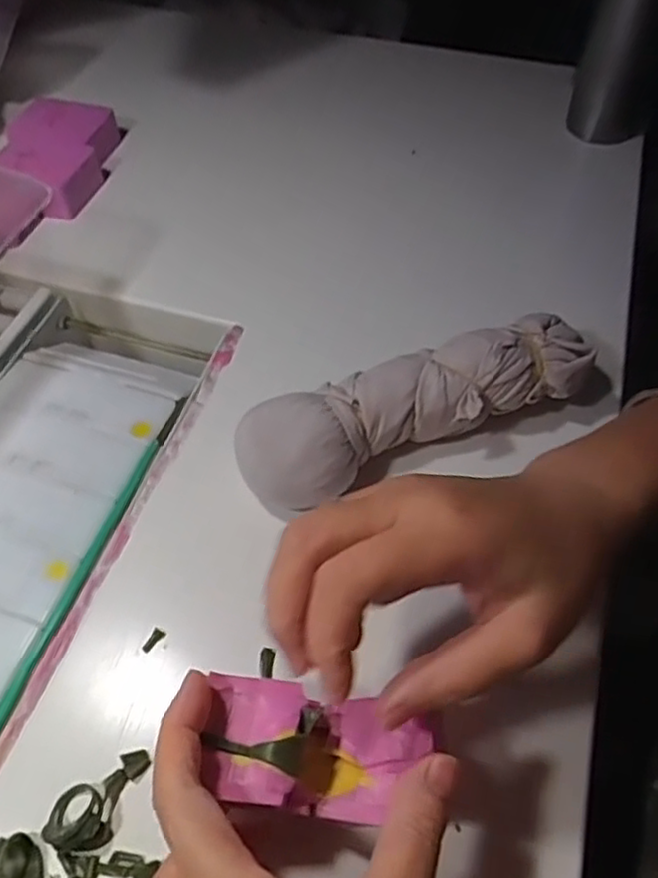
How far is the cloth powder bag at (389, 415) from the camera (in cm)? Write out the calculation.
Edges: (243, 479), (578, 332)
Actual span: about 20.9 cm
Apparent span = sqrt((578 - 243)^2 + (479 - 332)^2) = 366 px
Focal length: about 670 px
Distance from the camera = focal length * actual span / apparent span = 670 * 20.9 / 366 = 38.3 cm
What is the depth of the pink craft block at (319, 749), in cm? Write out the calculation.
Edges: (211, 714), (433, 752)
Actual span: about 9.0 cm
Apparent span = sqrt((433 - 211)^2 + (752 - 714)^2) = 225 px
Distance from the camera = focal length * actual span / apparent span = 670 * 9.0 / 225 = 26.8 cm
